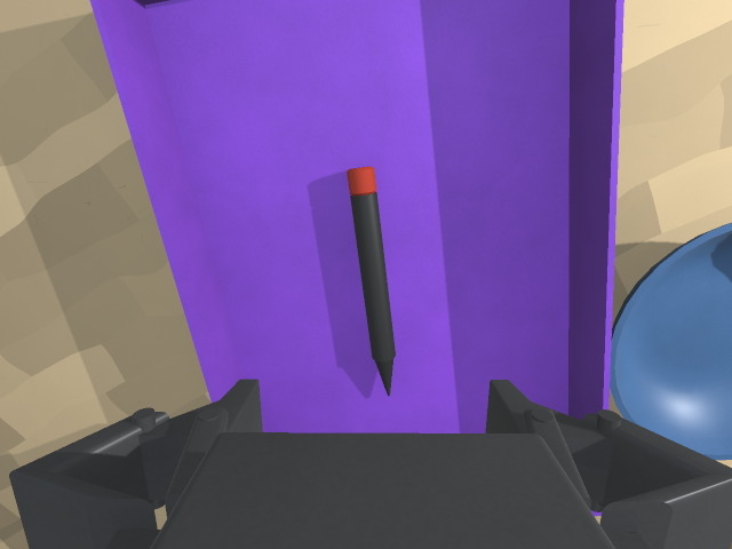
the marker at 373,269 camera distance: 0.170m
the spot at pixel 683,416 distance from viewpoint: 0.187m
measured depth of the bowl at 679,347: 0.186m
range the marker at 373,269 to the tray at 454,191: 0.050m
